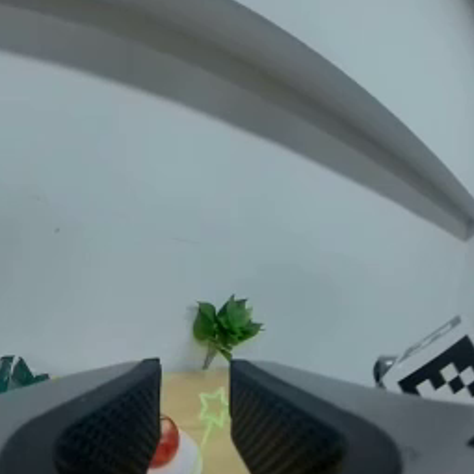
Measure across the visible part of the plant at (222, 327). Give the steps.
True size ≈ 14.4 cm
Edges: (196, 337), (251, 318)
Size in the image = sqrt((251 - 196)^2 + (337 - 318)^2) = 58 px
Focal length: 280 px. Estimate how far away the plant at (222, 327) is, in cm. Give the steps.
Depth = focal length * true size / size in the image = 280 * 14.4 / 58 = 69.5 cm
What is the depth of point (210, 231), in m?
0.638
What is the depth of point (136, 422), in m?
0.088
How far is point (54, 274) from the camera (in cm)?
50.3
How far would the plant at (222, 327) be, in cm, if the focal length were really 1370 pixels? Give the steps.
Depth = focal length * true size / size in the image = 1370 * 14.4 / 58 = 340.1 cm
